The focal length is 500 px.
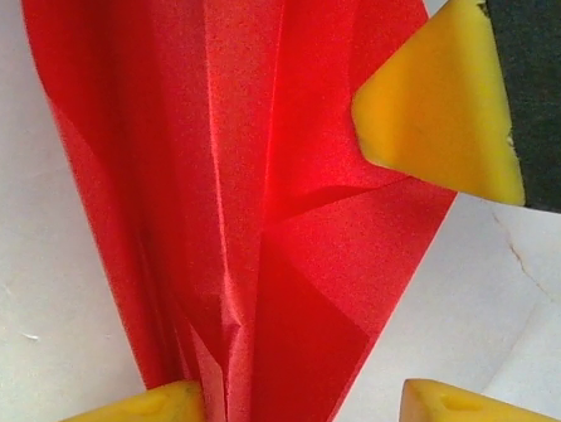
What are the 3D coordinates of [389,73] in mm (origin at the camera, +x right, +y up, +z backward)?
(20, 26, -92)

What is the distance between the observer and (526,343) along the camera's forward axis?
18.7cm

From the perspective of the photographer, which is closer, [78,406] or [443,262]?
[78,406]

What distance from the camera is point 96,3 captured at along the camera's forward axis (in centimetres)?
9.3

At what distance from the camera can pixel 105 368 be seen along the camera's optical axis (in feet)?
0.362

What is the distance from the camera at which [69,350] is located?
107mm

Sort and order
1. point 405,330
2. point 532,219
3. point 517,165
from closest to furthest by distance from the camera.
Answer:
point 517,165, point 405,330, point 532,219

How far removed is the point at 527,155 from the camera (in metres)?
0.075

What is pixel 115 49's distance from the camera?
9.4 centimetres

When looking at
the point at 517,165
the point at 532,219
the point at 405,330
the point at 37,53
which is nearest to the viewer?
the point at 517,165

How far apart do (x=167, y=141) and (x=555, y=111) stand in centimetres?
6.4

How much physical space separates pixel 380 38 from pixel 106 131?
0.061 meters

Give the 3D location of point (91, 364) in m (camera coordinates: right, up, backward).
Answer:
(-0.042, -0.034, -0.109)

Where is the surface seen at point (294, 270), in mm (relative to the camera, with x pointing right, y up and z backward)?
(3, -13, -105)

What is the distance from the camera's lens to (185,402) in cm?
8.1

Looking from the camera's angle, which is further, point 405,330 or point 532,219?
point 532,219

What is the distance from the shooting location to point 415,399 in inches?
3.23

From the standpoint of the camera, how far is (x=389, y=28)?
0.109m

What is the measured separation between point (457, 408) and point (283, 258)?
0.146 feet

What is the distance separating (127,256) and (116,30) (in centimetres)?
4.2

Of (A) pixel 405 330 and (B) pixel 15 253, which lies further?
(A) pixel 405 330

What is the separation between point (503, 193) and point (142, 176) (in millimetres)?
64

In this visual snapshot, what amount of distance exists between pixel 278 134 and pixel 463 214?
0.091 metres
